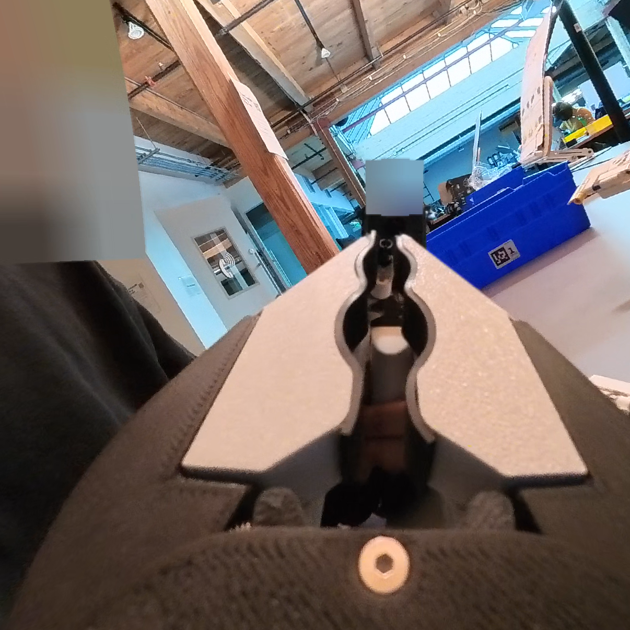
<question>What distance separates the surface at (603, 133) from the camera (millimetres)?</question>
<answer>I'd estimate 3403 millimetres.</answer>
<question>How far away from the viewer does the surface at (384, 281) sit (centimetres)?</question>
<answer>Roughly 13.6 centimetres.</answer>
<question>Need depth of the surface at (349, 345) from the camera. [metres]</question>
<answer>0.106 metres, roughly.</answer>
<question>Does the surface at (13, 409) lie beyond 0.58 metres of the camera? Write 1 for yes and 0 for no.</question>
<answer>0</answer>
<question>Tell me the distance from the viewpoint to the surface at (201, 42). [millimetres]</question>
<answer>2024 millimetres from the camera.</answer>
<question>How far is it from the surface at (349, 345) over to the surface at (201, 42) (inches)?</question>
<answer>It's about 94.1 inches.</answer>
